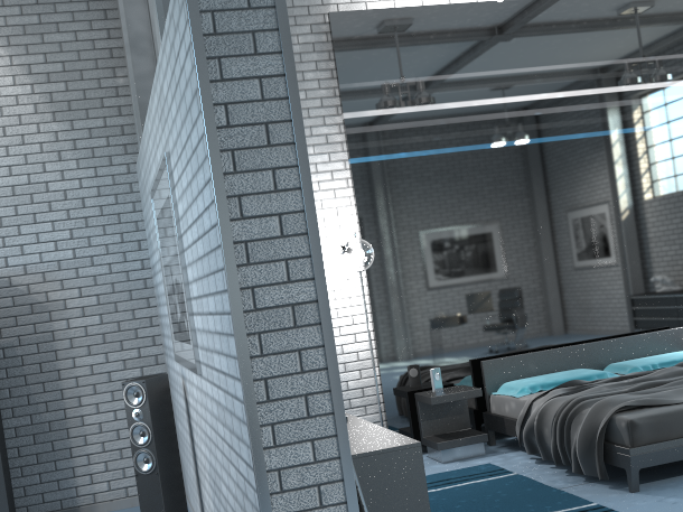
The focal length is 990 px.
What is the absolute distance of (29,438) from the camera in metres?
7.19

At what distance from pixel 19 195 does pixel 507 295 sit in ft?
12.5

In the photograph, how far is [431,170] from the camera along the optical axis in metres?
7.86

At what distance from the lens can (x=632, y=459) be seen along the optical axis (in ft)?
18.2

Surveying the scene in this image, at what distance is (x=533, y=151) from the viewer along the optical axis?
807 cm

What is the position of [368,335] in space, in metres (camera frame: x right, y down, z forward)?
(0.20, 0.59, 7.29)

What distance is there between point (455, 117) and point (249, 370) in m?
5.21

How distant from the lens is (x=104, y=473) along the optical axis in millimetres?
7294

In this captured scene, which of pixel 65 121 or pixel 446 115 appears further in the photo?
pixel 446 115

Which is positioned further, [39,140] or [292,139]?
[39,140]

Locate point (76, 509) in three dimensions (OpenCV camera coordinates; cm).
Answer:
(-193, 185, 722)

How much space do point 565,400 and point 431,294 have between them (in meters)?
1.73

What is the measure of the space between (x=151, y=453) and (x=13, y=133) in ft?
9.74

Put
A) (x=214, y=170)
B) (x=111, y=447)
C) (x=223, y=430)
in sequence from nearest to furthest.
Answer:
(x=214, y=170) < (x=223, y=430) < (x=111, y=447)

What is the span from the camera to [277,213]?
313 centimetres

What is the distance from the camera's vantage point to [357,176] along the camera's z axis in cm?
772

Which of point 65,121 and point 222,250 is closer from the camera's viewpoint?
point 222,250

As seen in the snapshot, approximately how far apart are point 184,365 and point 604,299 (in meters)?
4.19

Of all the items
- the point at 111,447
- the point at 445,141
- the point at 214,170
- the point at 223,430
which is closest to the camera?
the point at 214,170

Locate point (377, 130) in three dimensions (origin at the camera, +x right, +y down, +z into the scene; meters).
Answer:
(0.29, -0.97, 7.78)

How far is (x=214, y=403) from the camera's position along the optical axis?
4.10 m

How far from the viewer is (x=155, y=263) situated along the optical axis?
687 cm

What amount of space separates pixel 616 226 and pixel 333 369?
560 cm
